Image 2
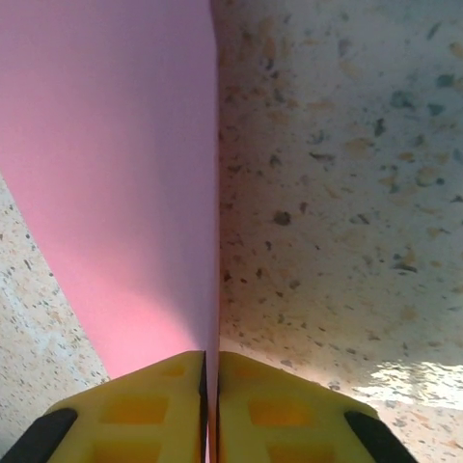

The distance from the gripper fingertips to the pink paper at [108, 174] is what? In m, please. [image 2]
About 0.055m.
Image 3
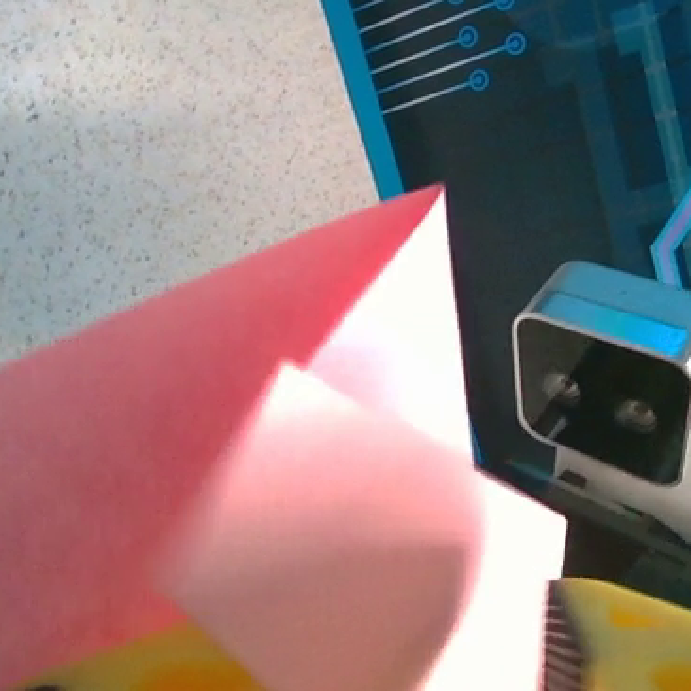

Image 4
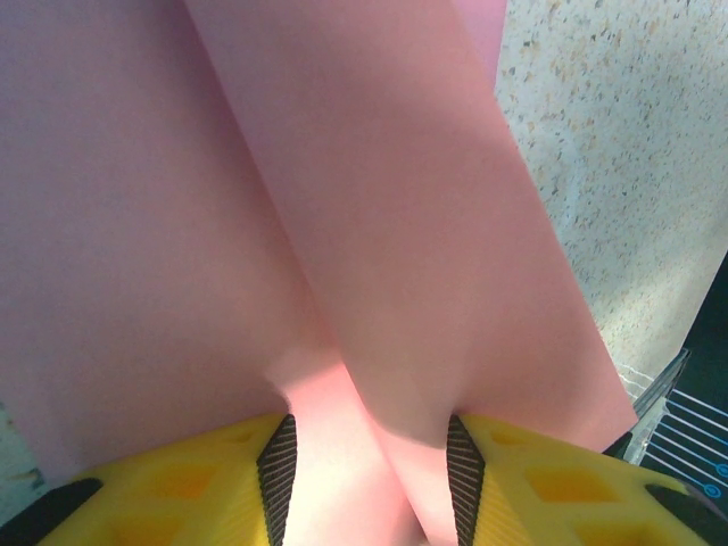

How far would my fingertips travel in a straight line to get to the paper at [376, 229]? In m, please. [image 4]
About 0.045m.
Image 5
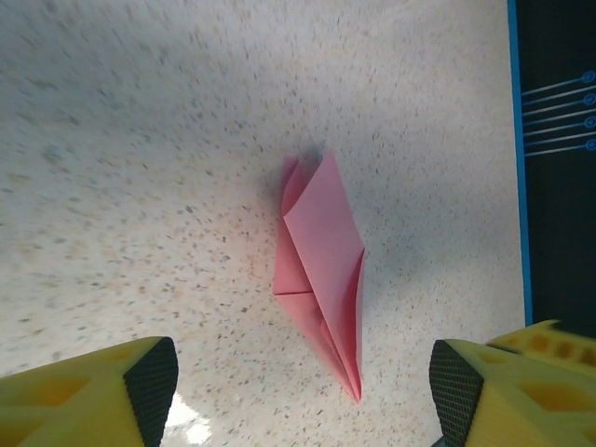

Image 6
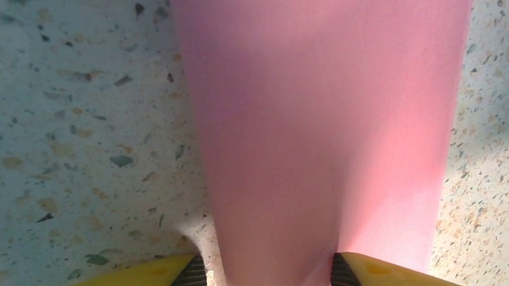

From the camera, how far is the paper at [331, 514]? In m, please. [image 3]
Roughly 0.074m from the viewpoint.
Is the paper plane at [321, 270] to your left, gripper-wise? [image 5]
No.
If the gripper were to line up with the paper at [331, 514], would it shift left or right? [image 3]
left
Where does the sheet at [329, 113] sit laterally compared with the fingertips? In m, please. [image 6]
For the sheet at [329, 113]: 0.016m right.
